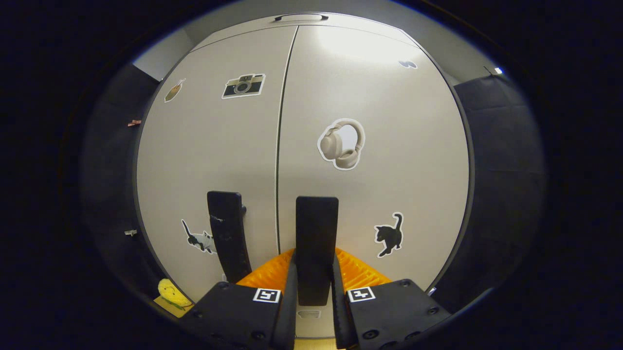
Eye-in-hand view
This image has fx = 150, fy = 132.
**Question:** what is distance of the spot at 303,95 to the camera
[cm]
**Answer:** Around 13.4 centimetres.

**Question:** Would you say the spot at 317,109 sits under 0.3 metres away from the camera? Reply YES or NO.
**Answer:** YES

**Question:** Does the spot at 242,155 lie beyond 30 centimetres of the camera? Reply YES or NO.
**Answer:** NO

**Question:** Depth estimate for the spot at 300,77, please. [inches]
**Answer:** Roughly 5.1 inches from the viewpoint.

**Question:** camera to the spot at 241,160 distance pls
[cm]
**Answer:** Its depth is about 13.4 centimetres.

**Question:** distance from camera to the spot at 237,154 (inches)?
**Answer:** About 5.2 inches from the camera.

